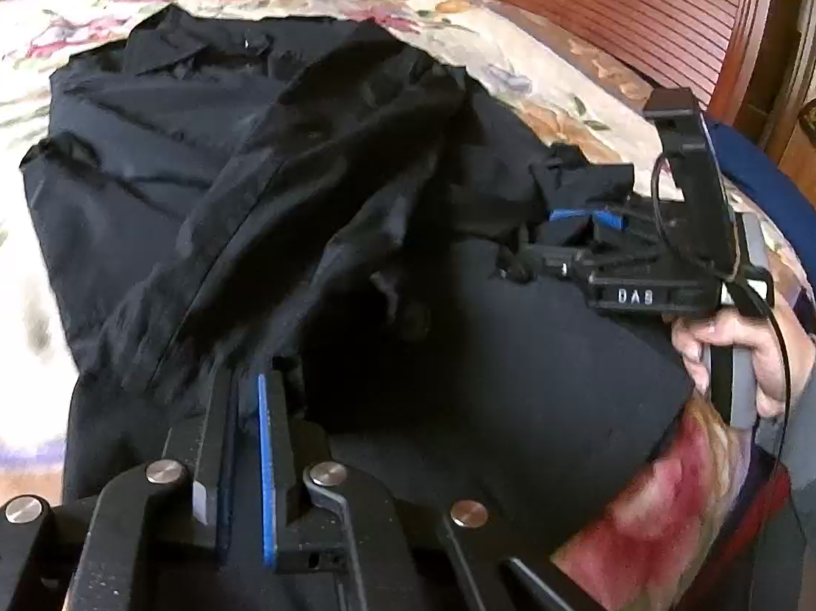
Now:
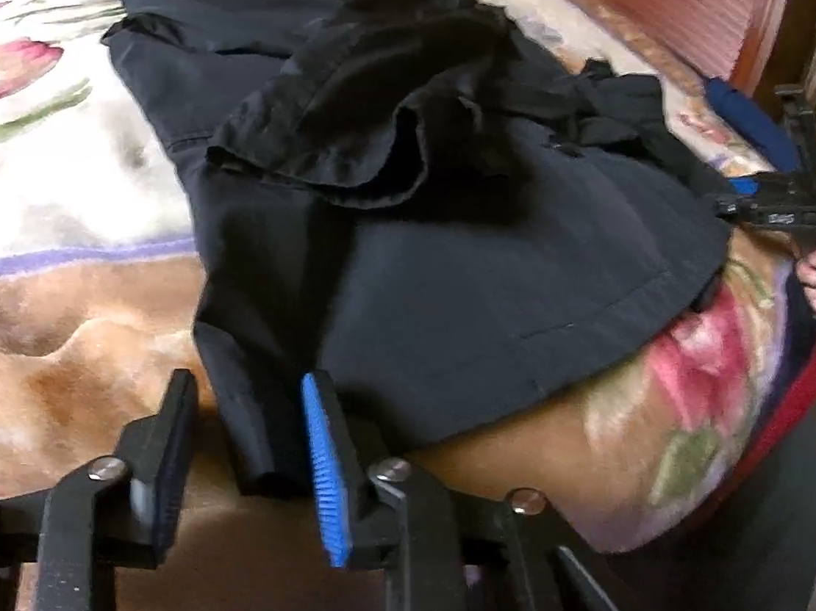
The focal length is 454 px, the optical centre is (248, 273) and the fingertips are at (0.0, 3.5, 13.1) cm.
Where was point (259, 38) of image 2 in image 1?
[176, 166]
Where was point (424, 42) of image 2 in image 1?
[349, 162]
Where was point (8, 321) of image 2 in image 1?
out of view
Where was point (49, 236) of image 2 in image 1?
out of view
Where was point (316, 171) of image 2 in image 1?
[196, 390]
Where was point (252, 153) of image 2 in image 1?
[126, 376]
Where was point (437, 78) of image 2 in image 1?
[365, 208]
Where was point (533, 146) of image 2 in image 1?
[476, 280]
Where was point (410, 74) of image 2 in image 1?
[332, 208]
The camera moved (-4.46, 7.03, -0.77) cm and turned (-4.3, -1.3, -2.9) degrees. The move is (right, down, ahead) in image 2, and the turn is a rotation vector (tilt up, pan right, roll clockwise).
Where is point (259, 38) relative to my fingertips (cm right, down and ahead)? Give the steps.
In image 1: (176, 166)
Lens distortion: too large to triangulate
Depth by eye ≈ 28.5 cm
Right of the camera ≈ 0.7 cm
Down from the camera ≈ -16.4 cm
From the fingertips = (right, down, depth) - fingertips = (0.7, -16.4, 28.5) - (0.0, 3.5, 13.1) = (0.7, -19.9, 15.4) cm
Between the fingers? no
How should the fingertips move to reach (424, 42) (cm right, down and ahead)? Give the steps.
In image 1: (349, 162)
Lens distortion: too large to triangulate
Depth by eye ≈ 24.2 cm
Right of the camera ≈ 11.0 cm
Down from the camera ≈ -14.5 cm
From the fingertips = (right, down, depth) - fingertips = (11.0, -14.5, 24.2) - (0.0, 3.5, 13.1) = (11.0, -18.0, 11.1) cm
Between the fingers? no
